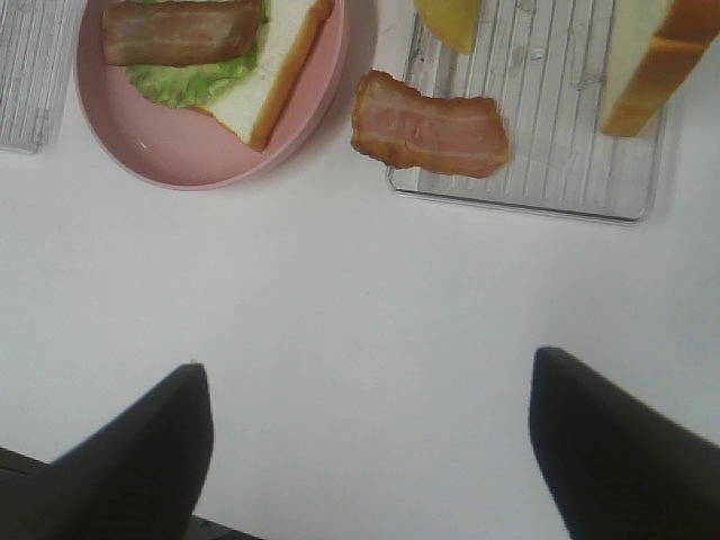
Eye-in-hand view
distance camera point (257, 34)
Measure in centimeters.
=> I'd say 35.9 centimetres.
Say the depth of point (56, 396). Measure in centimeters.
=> About 41.4 centimetres.
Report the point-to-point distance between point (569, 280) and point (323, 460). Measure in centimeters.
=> Around 18.2 centimetres, point to point.
